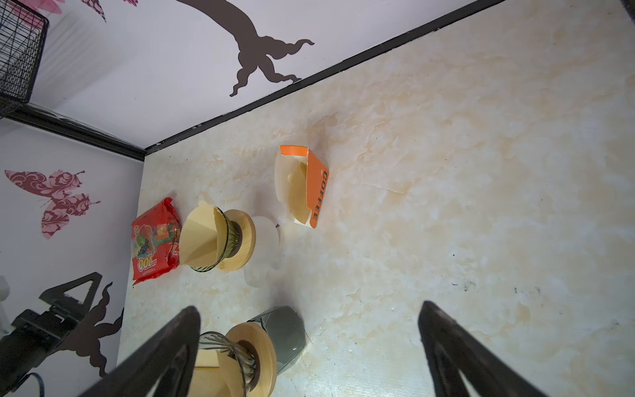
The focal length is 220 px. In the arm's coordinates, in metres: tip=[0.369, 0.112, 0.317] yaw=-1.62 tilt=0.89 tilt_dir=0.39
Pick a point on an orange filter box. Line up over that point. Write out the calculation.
Orange filter box: pixel (301, 170)
Going straight down, the gripper lands at: (393, 278)
Gap right in the picture ≈ -0.112 m
Gap up in the picture ≈ 0.157 m
Picture right, in the arm's axes = (cos(yaw), sin(yaw)) = (cos(-1.62), sin(-1.62)) = (-0.049, -0.999)
Picture up, in the arm's axes = (-sin(yaw), cos(yaw)) = (0.999, -0.049)
Move = gap right × picture right + gap up × picture up = -0.112 × (-0.049, -0.999) + 0.157 × (0.999, -0.049) = (0.162, 0.104) m
New position = tip + move = (0.369, 0.112) + (0.162, 0.104) = (0.531, 0.216) m
Length of the move = √(0.162² + 0.104²) = 0.193 m
Lined up already (within 0.02 m)? 0.193 ≥ 0.02, so no
